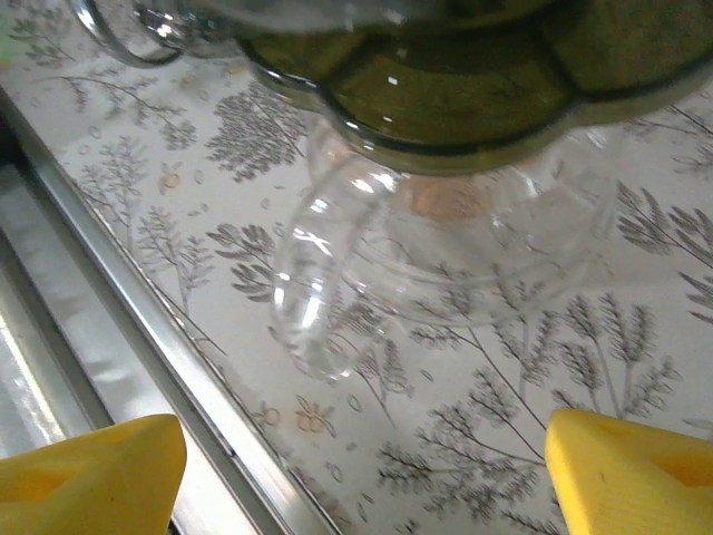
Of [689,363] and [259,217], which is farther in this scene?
[259,217]

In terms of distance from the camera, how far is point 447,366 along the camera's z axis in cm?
15.2

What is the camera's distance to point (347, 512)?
140 millimetres

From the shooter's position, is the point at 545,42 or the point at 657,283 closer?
the point at 545,42

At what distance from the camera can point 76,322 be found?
0.616 ft

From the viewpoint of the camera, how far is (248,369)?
0.17m

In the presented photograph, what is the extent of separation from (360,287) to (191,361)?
7.3 cm

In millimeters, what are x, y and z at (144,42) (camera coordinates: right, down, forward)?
(-126, -131, 252)

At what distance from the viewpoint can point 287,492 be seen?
0.478 ft

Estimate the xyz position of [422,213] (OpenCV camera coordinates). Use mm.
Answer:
(25, -22, 176)

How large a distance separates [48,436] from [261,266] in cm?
10.6

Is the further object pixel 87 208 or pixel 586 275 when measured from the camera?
pixel 87 208

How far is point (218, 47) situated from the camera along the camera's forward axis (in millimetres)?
212

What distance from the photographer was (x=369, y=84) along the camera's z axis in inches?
2.96

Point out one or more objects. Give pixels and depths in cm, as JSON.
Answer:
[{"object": "carafe", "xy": [447, 256], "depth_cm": 16.7}]

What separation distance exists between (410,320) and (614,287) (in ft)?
0.24

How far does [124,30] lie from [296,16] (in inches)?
9.55

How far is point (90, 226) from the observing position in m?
0.21
